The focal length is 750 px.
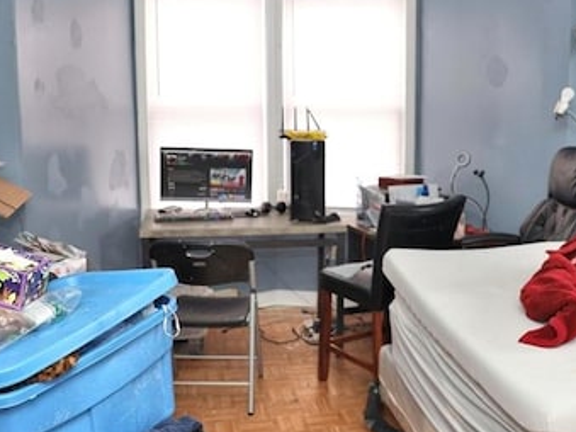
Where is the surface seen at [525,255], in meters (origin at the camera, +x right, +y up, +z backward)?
(0.94, -0.16, -2.91)

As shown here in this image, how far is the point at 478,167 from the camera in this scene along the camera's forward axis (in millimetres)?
4542

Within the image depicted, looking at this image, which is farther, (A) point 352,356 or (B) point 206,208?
(B) point 206,208

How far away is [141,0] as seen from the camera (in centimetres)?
454

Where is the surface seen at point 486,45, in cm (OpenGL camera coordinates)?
(118, 102, -435)

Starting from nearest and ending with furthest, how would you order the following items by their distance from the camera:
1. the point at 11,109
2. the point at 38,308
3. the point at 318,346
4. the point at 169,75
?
the point at 38,308
the point at 11,109
the point at 318,346
the point at 169,75

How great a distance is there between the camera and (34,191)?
353cm

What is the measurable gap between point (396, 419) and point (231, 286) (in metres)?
2.26

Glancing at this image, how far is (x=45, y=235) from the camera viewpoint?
12.0 feet

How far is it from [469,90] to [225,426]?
247 cm

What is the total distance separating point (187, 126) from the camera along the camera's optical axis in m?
4.84

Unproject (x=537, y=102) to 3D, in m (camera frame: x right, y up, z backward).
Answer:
(1.38, 0.63, -4.03)

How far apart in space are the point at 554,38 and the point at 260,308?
2.49 m

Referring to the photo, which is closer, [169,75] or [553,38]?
[553,38]

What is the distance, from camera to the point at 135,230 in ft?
15.5

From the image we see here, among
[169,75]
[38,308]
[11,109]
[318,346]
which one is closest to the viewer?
[38,308]

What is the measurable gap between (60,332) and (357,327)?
3227 millimetres

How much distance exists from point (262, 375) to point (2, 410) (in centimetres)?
260

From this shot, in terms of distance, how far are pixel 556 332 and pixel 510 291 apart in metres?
0.50

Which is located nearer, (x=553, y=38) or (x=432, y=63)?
(x=553, y=38)

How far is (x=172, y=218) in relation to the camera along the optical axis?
14.5ft

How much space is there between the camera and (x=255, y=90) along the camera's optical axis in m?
4.95

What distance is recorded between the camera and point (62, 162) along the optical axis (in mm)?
3766
